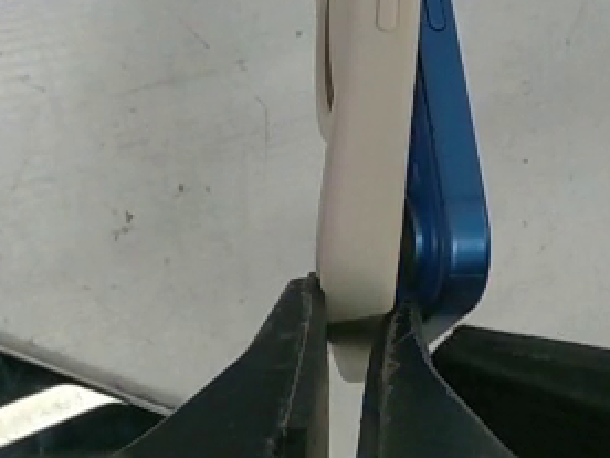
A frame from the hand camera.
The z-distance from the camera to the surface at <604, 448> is 0.106 meters.
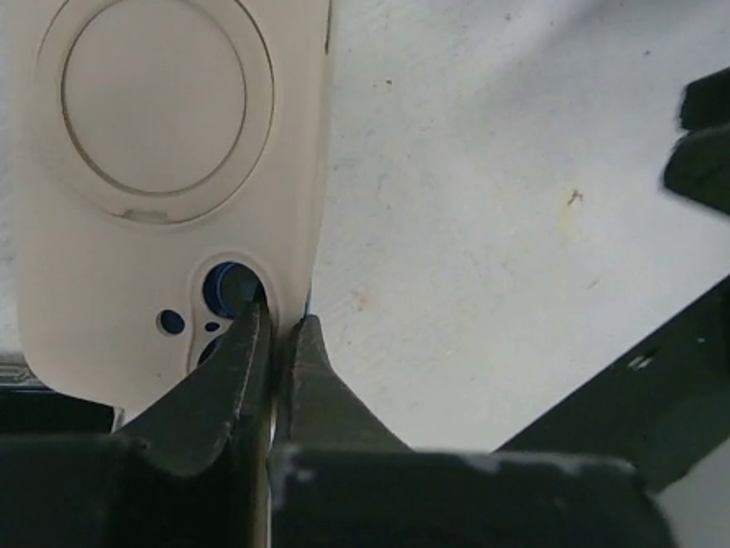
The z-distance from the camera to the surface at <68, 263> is 0.147 meters.
